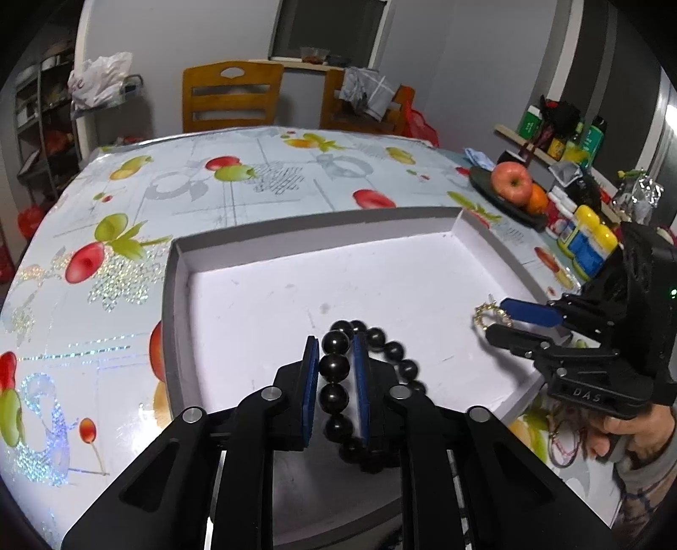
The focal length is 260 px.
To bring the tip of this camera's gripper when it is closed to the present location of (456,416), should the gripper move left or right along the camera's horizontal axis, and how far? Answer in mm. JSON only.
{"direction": "right", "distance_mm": 37}

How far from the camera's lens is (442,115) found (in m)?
1.116

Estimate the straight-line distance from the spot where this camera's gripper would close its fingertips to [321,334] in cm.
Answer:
4.1

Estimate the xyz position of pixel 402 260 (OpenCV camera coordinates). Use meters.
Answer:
(0.060, -0.018, 0.239)

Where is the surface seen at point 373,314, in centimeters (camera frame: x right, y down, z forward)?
(2.6, 2.6, 19.1)

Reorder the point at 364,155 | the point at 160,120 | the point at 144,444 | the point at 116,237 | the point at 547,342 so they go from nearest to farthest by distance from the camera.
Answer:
1. the point at 144,444
2. the point at 547,342
3. the point at 116,237
4. the point at 364,155
5. the point at 160,120

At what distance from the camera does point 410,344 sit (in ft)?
0.585

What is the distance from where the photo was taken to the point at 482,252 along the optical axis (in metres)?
0.261

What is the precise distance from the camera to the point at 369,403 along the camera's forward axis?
0.242 feet

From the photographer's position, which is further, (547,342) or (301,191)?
(301,191)

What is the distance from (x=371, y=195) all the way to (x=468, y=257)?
0.474 ft

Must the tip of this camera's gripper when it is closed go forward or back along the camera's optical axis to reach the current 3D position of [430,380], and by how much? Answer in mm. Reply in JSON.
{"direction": "forward", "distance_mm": 30}

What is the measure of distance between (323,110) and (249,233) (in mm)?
1066

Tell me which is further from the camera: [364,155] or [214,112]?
[214,112]

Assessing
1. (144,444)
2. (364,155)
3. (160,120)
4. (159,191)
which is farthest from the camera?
(160,120)

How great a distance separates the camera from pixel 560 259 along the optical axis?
361 mm

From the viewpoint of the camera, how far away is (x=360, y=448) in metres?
0.109

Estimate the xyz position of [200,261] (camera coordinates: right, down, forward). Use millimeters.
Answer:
(-104, -14, 176)

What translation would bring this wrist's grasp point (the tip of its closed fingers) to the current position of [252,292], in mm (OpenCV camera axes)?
(-62, -25, 51)

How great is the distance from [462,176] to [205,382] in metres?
0.575

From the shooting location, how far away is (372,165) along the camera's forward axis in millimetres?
405

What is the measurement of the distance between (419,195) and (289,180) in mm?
188

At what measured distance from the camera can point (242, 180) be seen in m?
0.294

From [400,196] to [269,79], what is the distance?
895mm

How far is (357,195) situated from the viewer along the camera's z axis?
31.7 centimetres

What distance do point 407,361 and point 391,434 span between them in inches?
3.80

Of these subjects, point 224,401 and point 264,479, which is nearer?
point 264,479
